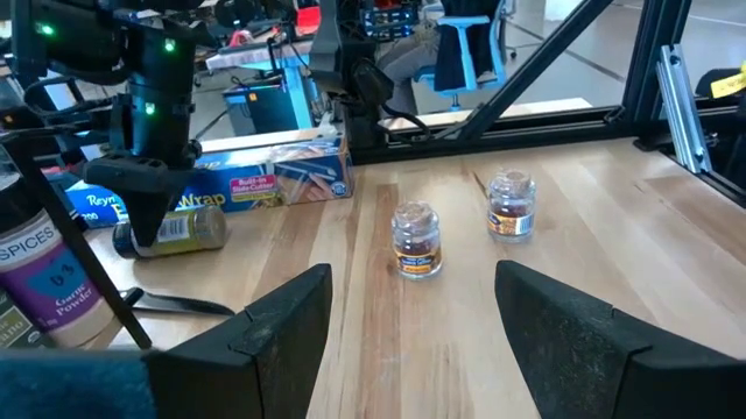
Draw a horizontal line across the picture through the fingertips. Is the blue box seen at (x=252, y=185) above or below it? Above
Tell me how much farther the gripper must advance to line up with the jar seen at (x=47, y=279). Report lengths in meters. 0.097 m
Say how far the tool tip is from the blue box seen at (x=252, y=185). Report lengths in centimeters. 37.7 cm
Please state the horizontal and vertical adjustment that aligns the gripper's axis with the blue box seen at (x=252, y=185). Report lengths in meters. 0.158 m left; 0.067 m down
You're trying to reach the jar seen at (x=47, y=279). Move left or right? Left
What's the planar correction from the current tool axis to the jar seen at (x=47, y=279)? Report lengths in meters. 0.205 m left; 0.058 m down
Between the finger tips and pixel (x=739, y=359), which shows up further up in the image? The finger tips
